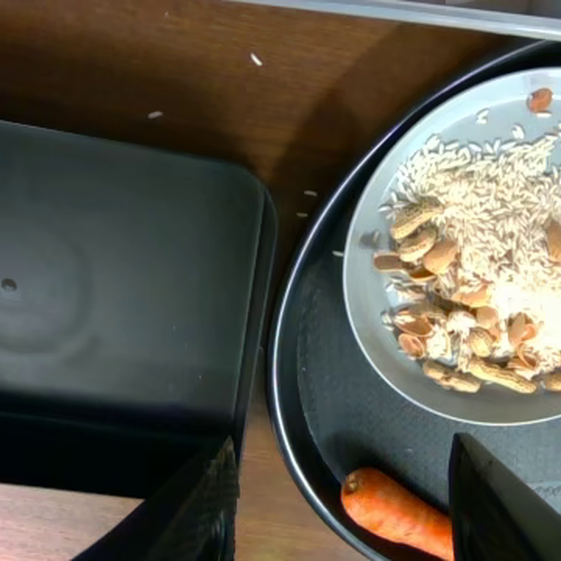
is the shallow black tray at (59,254) sitting to the right of the fingers?
No

In the camera's frame, what displacement brings the shallow black tray at (59,254) to where the carrot at (385,508) is? Give left/right, up/down and forward/back.
Right by 171mm, down by 147mm, forward by 36mm

